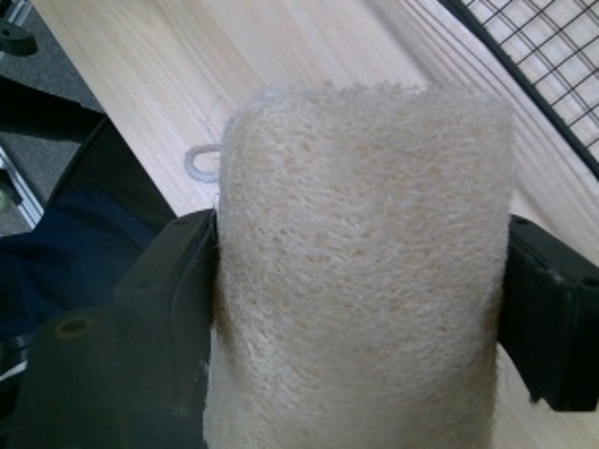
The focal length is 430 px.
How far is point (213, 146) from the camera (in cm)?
28.1
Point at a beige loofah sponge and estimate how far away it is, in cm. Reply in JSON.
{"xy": [359, 272], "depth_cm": 7.2}
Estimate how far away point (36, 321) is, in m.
0.352
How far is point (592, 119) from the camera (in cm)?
20.5
